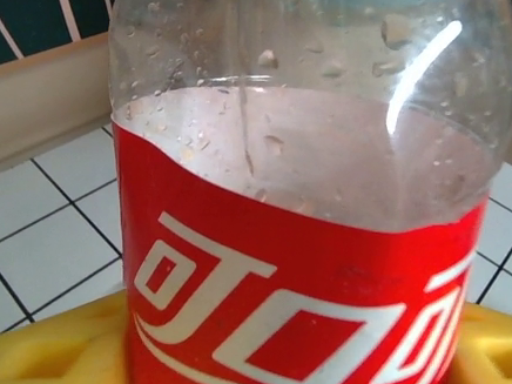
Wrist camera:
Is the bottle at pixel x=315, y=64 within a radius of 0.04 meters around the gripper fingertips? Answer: no
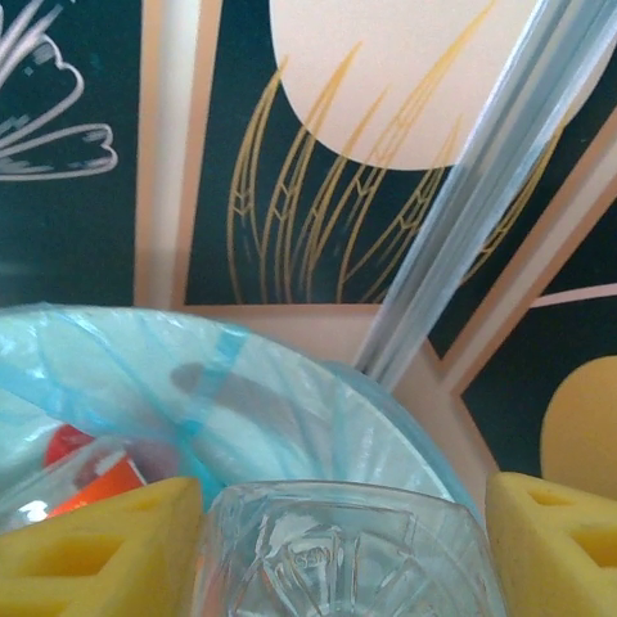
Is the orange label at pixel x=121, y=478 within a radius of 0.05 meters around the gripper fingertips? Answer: no
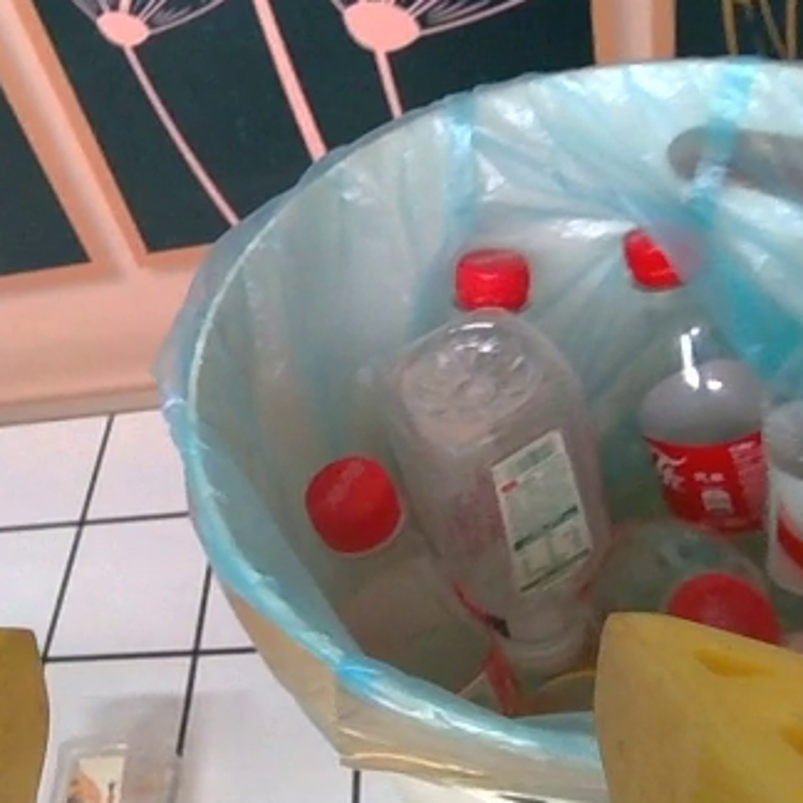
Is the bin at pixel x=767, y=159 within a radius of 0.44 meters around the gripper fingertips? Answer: yes
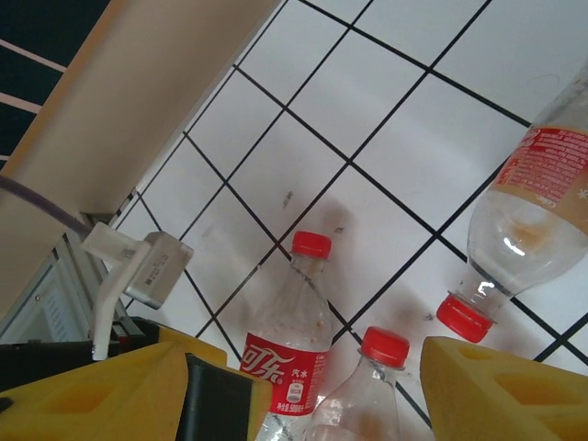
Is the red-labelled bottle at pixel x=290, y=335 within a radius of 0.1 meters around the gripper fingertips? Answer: no
